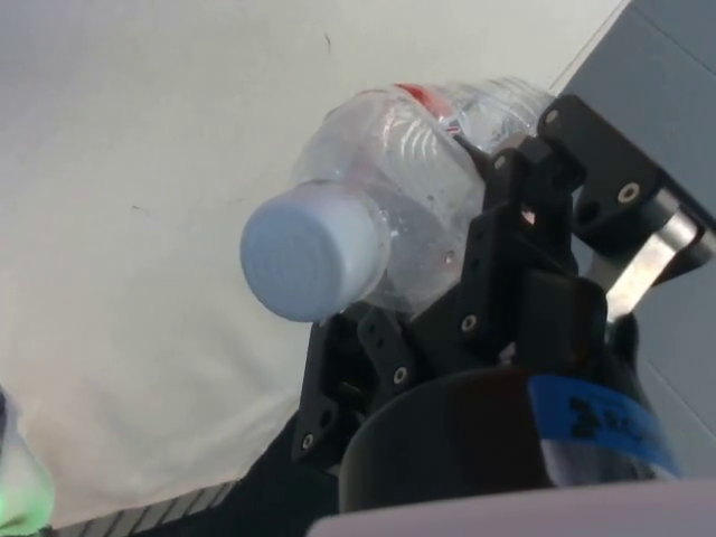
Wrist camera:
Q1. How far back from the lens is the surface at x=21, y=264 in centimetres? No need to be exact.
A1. 43 centimeters.

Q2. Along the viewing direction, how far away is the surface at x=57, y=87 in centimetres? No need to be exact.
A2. 35 centimeters.

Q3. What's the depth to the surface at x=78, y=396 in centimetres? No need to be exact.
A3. 57 centimeters.

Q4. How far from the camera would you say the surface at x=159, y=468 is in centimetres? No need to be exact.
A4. 77 centimeters.

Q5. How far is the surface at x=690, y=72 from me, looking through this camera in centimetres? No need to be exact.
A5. 103 centimeters.

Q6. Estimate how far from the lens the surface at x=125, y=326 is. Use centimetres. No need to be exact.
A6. 53 centimeters.

